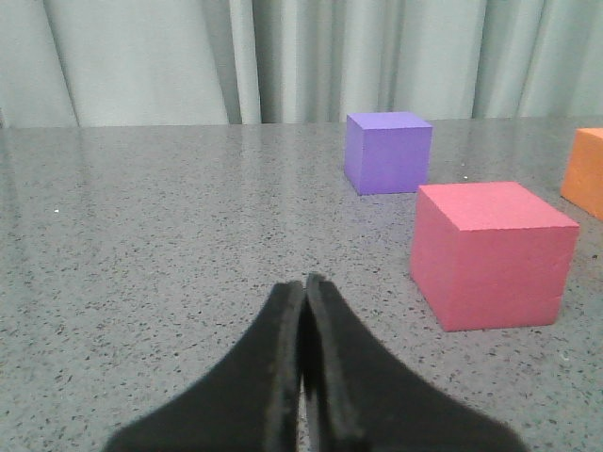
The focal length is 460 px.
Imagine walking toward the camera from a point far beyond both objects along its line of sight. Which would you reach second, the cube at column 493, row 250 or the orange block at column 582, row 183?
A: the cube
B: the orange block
A
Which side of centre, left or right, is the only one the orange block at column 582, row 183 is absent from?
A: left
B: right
A
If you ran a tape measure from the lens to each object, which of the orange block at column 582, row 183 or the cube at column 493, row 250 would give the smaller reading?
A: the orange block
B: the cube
B
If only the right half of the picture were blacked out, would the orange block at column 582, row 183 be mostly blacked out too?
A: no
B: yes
B
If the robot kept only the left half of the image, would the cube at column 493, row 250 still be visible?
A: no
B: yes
A
